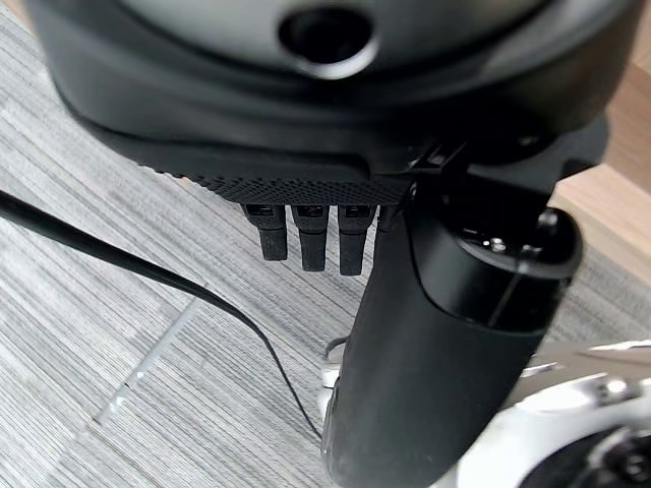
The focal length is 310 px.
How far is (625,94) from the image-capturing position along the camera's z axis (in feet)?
1.401

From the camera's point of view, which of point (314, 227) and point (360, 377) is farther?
point (314, 227)

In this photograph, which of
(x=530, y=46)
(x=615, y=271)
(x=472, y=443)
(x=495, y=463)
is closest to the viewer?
(x=530, y=46)

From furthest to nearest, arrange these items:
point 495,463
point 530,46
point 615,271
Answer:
point 615,271 → point 495,463 → point 530,46

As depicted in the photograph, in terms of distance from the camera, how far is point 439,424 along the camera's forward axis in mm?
72

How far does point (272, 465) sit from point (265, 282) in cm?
26.2

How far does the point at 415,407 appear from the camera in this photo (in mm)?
73

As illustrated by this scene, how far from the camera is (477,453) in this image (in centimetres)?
11.1

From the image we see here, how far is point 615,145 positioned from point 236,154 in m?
0.553

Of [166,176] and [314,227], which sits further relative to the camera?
[166,176]

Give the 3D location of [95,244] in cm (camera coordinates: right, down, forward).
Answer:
(-10.5, -0.4, 13.1)

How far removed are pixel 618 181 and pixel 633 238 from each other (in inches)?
3.12

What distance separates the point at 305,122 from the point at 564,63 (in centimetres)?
4.2

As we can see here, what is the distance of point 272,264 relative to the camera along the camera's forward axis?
46.9 cm

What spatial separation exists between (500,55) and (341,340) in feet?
1.445

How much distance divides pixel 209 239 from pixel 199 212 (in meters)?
0.044

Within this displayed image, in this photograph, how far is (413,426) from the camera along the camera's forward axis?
7.5 centimetres

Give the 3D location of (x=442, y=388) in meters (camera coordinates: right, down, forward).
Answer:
(0.022, 0.029, 0.067)

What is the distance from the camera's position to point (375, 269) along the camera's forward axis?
0.248 feet

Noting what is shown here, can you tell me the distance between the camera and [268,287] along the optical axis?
46.5 cm

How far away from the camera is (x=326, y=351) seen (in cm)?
45.5

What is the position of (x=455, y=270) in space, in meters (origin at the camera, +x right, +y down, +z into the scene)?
(0.021, 0.003, 0.055)

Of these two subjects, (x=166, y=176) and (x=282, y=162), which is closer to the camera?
(x=282, y=162)
